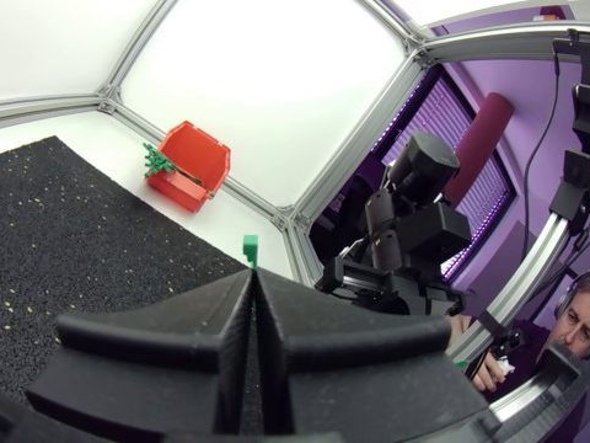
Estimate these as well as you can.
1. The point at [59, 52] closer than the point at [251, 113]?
Yes
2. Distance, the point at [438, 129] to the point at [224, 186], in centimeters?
255.3 cm
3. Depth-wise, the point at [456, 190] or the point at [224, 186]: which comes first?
The point at [224, 186]
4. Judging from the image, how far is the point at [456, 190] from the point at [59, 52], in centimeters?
259.7 cm
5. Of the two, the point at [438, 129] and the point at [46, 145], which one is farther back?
The point at [438, 129]
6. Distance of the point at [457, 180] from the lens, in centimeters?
210.9 cm
